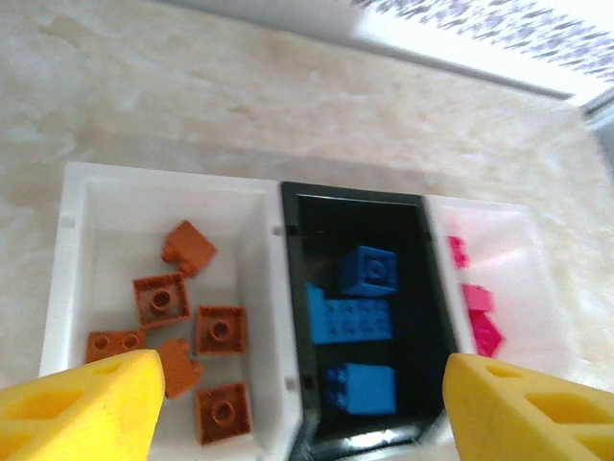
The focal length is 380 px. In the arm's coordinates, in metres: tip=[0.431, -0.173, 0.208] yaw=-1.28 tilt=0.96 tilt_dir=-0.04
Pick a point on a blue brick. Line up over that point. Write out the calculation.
Blue brick: at (338, 321)
Spot straight below the gripper: (191, 391)
Gap right in the image ≈ 0.104 m
Gap up in the image ≈ 0.052 m
Image right, in the arm's axes = (cos(yaw), sin(yaw)) = (cos(-1.28), sin(-1.28)) = (0.287, -0.958)
Image up, in the arm's axes = (-sin(yaw), cos(yaw)) = (0.958, 0.287)
Move = gap right * image right + gap up * image up = 0.104 * (0.287, -0.958) + 0.052 * (0.958, 0.287) = (0.080, -0.085) m
Target = tip + move = (0.431, -0.173) + (0.080, -0.085) = (0.511, -0.258) m
Length of the move = sqrt(0.080^2 + (-0.085)^2) = 0.117 m
Lined up before the move (within 0.02 m)? 0.117 >= 0.02, so no
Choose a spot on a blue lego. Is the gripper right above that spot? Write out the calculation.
Blue lego: at (367, 269)
Spot straight below the gripper: (191, 391)
Gap right in the image ≈ 0.121 m
Gap up in the image ≈ 0.090 m
Image right, in the arm's axes = (cos(yaw), sin(yaw)) = (cos(-1.28), sin(-1.28)) = (0.287, -0.958)
Image up, in the arm's axes = (-sin(yaw), cos(yaw)) = (0.958, 0.287)
Move = gap right * image right + gap up * image up = 0.121 * (0.287, -0.958) + 0.090 * (0.958, 0.287) = (0.121, -0.090) m
Target = tip + move = (0.431, -0.173) + (0.121, -0.090) = (0.552, -0.263) m
Length of the move = sqrt(0.121^2 + (-0.090)^2) = 0.151 m
Lined up (within 0.02 m)? 0.151 >= 0.02, so no
